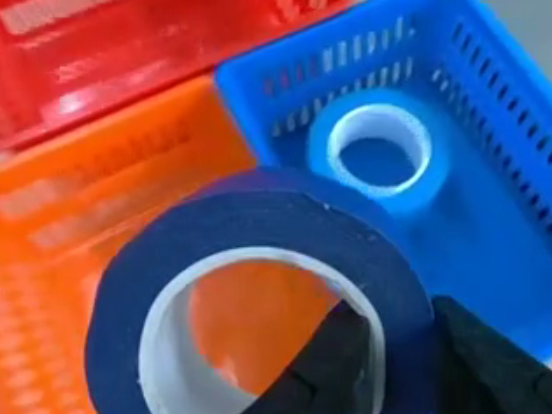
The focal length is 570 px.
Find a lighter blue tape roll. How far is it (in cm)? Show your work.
Position in the image: (377, 114)
Edges: (323, 112), (444, 179)
Apparent size = sqrt((444 - 323)^2 + (179 - 112)^2) = 138 px
Physical size ≈ 5.9 cm
Distance = focal length * physical size / apparent size = 570 * 5.9 / 138 = 24.4 cm
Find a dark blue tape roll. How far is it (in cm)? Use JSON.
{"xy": [283, 209], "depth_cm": 9.4}
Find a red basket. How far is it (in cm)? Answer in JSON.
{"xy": [97, 0], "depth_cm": 28.5}
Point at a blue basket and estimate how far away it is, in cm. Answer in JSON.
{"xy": [544, 246], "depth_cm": 25.3}
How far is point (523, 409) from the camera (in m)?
0.064
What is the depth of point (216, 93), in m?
0.216
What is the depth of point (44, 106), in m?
0.268
